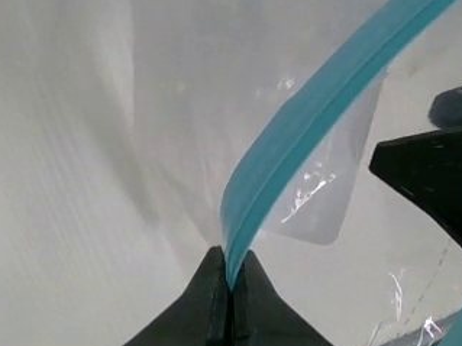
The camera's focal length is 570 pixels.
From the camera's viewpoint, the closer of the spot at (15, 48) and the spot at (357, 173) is the spot at (15, 48).
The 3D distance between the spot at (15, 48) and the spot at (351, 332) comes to 274 mm.
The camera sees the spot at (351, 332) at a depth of 382 mm.
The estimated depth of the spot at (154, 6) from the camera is 287 mm.
